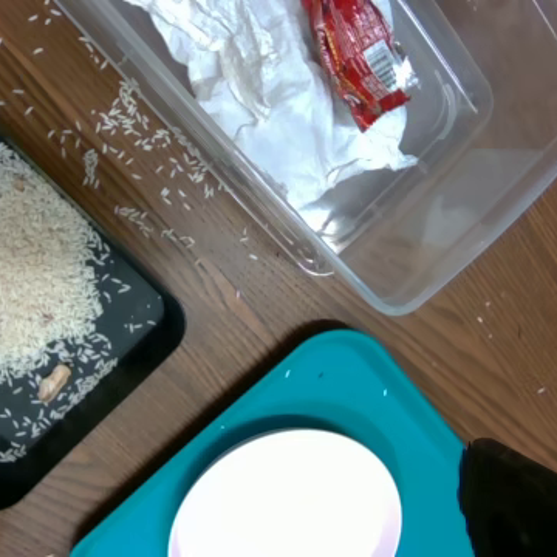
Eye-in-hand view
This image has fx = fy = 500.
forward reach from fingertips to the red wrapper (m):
0.272
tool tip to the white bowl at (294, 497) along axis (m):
0.208
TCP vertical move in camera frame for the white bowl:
down
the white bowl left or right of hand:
right
